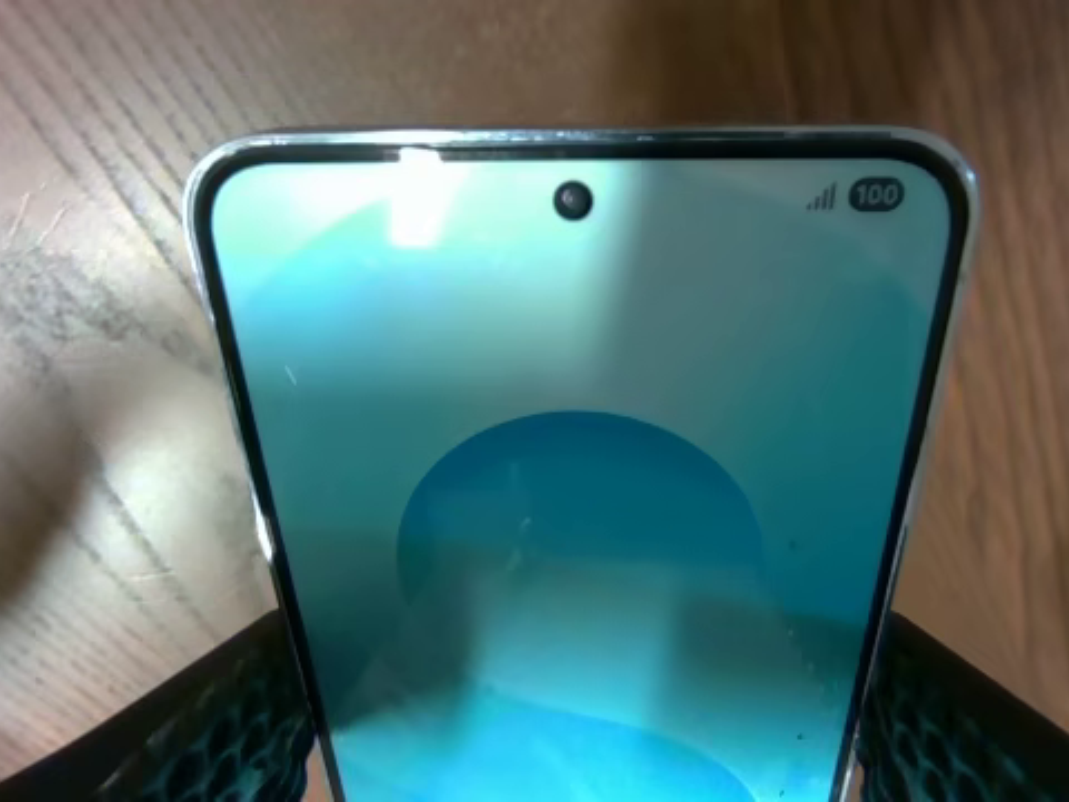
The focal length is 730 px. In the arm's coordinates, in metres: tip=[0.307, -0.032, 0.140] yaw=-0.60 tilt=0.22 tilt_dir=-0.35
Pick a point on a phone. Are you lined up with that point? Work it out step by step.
Phone: pixel (582, 335)
Going straight down, the gripper lands at: (567, 658)
Offset right in the picture: about 0.000 m
Offset up in the picture: about 0.046 m
Picture right, in the arm's axes = (cos(yaw), sin(yaw)) = (cos(-0.60), sin(-0.60)) = (0.825, -0.565)
Picture up, in the arm's axes = (-sin(yaw), cos(yaw)) = (0.565, 0.825)
Move = offset right * picture right + offset up * picture up = 0.000 * (0.825, -0.565) + 0.046 * (0.565, 0.825) = (0.026, 0.038) m
Target = tip + move = (0.307, -0.032) + (0.026, 0.038) = (0.333, 0.006) m
Length of the move = sqrt(0.026^2 + 0.038^2) = 0.046 m
Lined up (within 0.02 m)? 0.046 >= 0.02, so no
